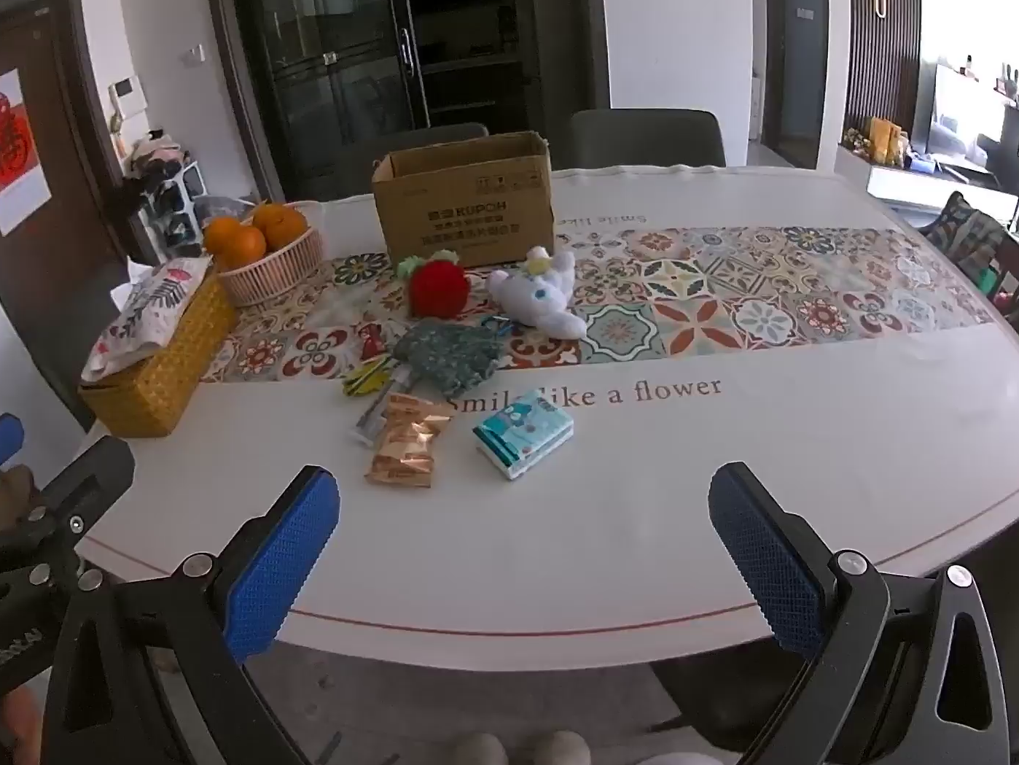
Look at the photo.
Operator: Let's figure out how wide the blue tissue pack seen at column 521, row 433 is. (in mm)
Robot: about 72 mm
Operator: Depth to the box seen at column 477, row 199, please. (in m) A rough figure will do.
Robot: about 0.56 m
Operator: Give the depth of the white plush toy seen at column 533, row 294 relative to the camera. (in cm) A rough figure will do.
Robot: about 49 cm
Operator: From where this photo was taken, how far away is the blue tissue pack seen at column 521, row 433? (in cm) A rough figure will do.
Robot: about 37 cm
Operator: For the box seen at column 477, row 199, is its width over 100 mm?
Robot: yep
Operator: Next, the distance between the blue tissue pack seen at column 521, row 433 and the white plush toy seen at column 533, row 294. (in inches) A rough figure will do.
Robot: about 7 in
